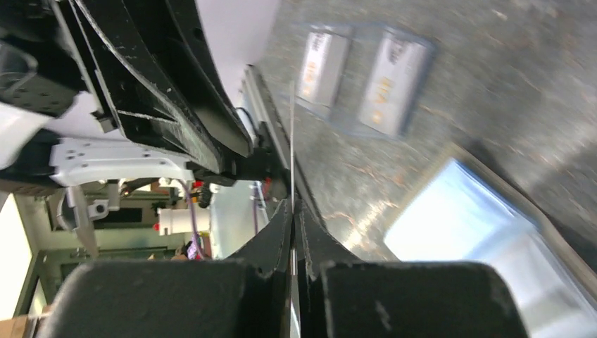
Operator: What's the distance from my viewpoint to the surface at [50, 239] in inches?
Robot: Approx. 190.4in
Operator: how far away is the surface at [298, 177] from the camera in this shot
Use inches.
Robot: Approx. 19.1in
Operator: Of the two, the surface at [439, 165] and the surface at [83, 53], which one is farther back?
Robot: The surface at [439, 165]
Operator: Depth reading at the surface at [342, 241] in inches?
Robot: Approx. 14.7in
